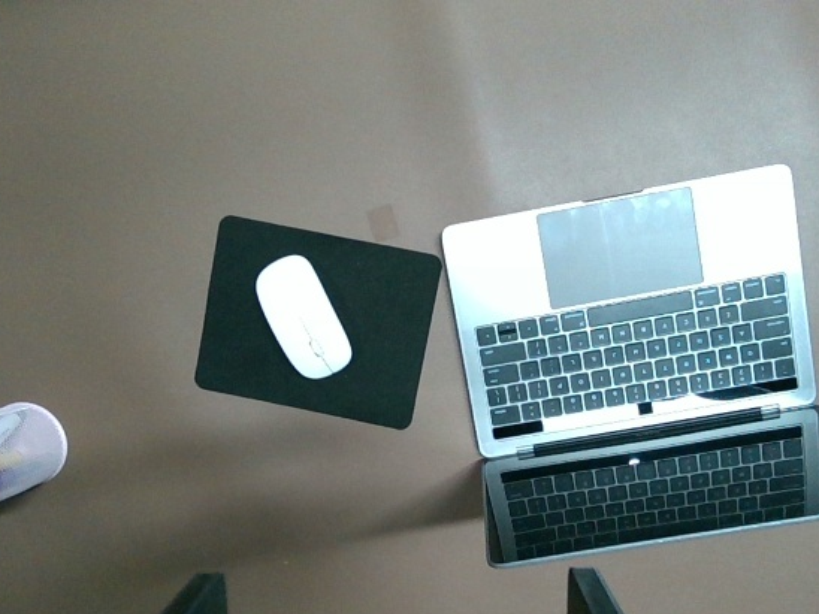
Prompt: I need to know whether the silver-grey laptop at pixel (643,314) is less than 20 cm from the hand's fingertips.
Response: no

